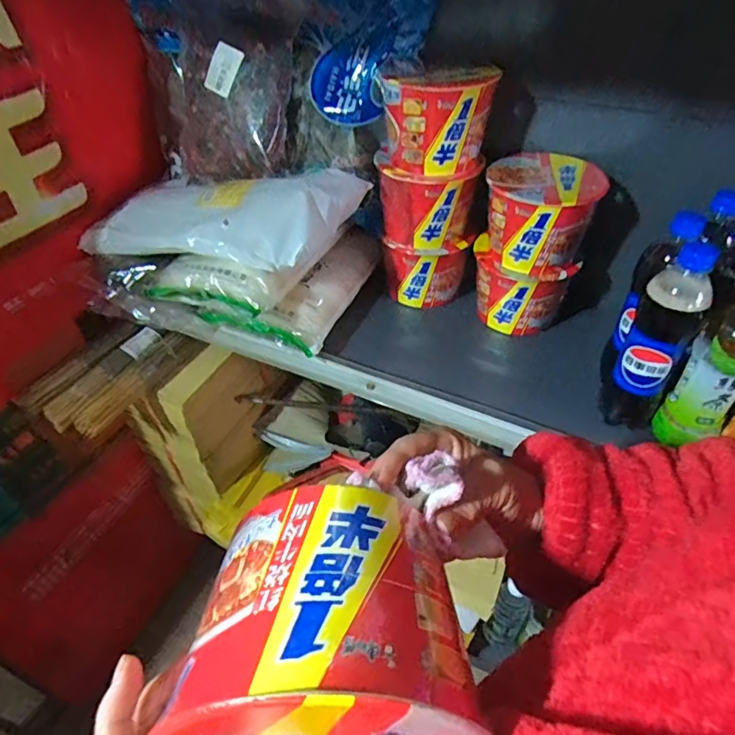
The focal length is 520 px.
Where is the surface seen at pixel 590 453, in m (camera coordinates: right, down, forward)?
(0.146, 0.056, 0.338)

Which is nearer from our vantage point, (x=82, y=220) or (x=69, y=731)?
(x=82, y=220)

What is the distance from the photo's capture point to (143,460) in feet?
3.477

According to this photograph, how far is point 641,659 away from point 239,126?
0.743 meters

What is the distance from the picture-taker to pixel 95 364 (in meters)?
0.837

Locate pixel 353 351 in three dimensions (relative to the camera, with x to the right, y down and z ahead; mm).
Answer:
(-20, -21, 713)

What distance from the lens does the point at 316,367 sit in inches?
28.71

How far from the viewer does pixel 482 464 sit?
30.6cm

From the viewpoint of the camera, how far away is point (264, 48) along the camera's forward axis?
0.702 meters

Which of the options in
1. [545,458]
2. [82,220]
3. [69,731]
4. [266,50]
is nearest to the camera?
[545,458]

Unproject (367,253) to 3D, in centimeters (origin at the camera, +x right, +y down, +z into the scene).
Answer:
(0.1, -17.8, 80.6)

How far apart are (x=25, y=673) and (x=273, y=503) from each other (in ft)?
3.366

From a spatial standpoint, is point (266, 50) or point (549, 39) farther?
point (266, 50)

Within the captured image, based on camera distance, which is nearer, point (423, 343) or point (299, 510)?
point (299, 510)

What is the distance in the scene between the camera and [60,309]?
799mm

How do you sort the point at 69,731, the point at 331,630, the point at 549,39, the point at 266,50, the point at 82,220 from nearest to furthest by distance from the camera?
the point at 331,630
the point at 549,39
the point at 266,50
the point at 82,220
the point at 69,731

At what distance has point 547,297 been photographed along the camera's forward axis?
0.696 meters

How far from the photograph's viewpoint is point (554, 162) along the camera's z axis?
26.95 inches

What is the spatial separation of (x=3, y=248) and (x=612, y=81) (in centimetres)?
82.3

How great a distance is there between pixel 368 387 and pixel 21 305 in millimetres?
523

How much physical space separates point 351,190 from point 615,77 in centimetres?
34.2

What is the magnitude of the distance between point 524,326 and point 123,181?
26.55 inches

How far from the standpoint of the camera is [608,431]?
2.034ft
